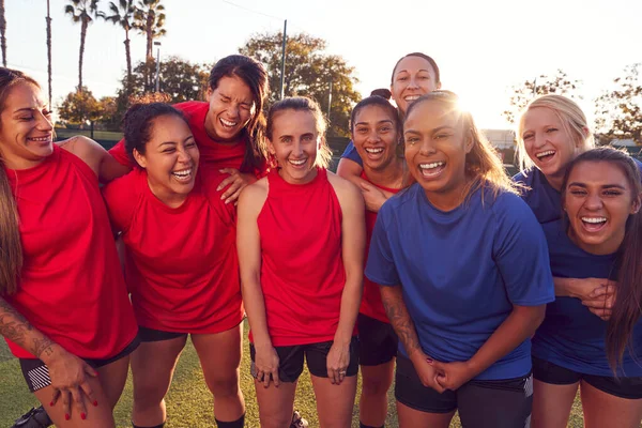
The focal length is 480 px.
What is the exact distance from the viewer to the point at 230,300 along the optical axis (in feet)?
9.96

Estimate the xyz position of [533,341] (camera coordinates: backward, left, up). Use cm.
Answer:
(-270, -120, -72)

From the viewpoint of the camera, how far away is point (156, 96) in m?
3.17

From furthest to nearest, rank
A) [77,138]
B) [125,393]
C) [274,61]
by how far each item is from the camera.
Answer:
[274,61] → [125,393] → [77,138]

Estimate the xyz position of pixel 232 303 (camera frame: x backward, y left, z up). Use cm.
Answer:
(-305, 56, -57)

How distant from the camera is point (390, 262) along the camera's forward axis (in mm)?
2520

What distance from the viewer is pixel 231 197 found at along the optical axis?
287 cm

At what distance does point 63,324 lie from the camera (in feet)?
8.00

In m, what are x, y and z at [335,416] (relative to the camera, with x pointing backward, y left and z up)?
(-2.64, -0.08, -1.12)

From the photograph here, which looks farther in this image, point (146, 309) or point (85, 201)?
point (146, 309)

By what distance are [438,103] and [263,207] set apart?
108cm

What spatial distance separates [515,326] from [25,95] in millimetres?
2568

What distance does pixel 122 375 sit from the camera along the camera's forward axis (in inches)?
106

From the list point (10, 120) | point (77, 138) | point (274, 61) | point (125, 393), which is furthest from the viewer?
point (274, 61)

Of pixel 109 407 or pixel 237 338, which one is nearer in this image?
pixel 109 407

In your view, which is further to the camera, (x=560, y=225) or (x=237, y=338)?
(x=237, y=338)

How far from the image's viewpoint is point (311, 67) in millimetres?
40719

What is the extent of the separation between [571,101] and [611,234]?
0.88 meters

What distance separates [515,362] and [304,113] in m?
1.68

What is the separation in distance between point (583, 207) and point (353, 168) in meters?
1.39

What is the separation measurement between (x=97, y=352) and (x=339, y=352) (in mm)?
1285

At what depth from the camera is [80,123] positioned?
38.9 meters

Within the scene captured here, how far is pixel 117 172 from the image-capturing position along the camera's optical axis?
2.87 m
